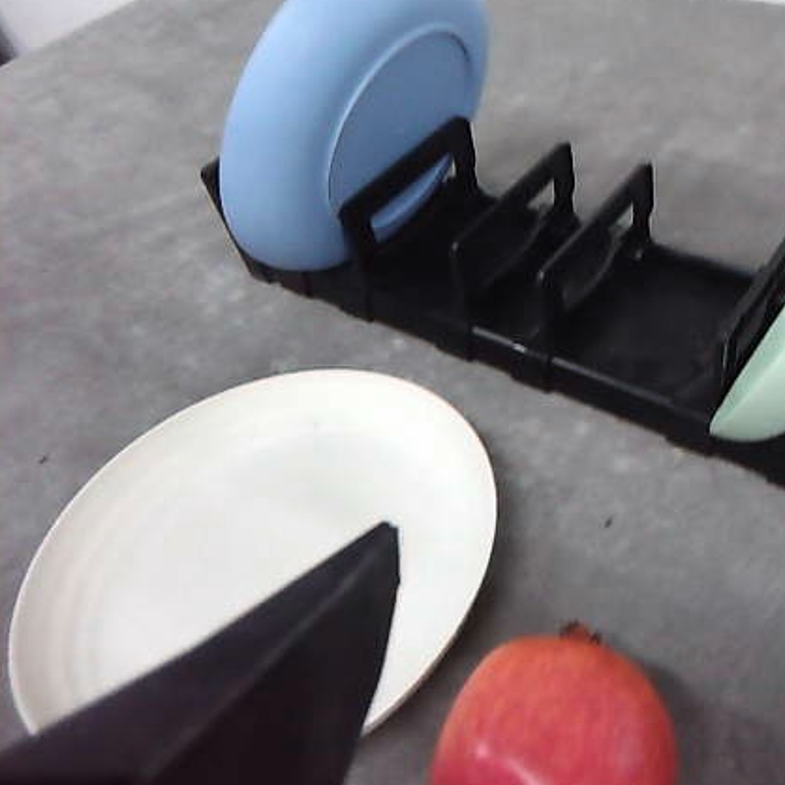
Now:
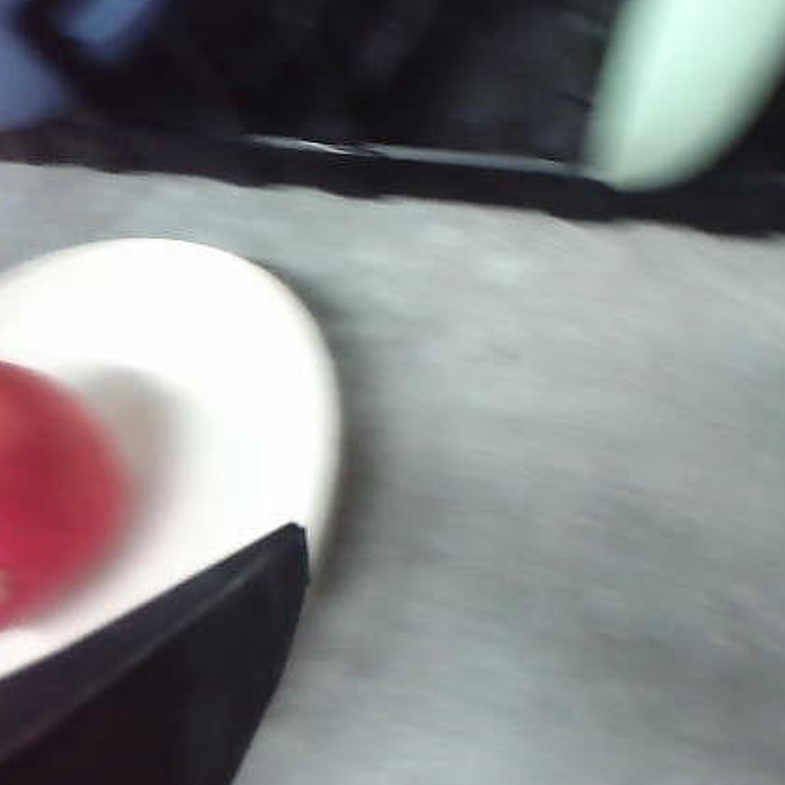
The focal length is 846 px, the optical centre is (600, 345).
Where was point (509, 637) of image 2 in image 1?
hidden
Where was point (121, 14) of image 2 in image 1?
[395, 214]
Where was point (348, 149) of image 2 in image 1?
[532, 352]
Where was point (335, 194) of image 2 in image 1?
[510, 377]
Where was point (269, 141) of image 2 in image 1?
[481, 332]
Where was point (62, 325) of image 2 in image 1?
[301, 417]
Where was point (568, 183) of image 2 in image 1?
[678, 417]
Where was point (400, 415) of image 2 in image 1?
[527, 546]
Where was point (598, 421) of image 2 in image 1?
[666, 588]
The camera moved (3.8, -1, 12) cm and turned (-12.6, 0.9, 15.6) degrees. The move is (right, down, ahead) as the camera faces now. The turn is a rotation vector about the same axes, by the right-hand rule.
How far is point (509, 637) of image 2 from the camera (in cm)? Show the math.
Same point in image 1: hidden, so can't triangulate
Depth ≈ 22.0 cm
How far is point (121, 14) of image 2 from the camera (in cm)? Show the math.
Same point in image 1: (395, 214)
Lens distortion: small
Without the rotation = (395, 214) rotated by (12.6, -0.9, -15.6) degrees = (314, 82)
Parallax in x = 314 − 121 = 193 px
Pixels from centre = 314 − 600 = -286 px
Depth = (focal length × move right − pixels from centre × move ahead) / parallax = (846 × 3.8 − (-286) × 12) / 193 = (3214.8 − (-3432)) / 193 = 6646.8 / 193 = 34.4 cm
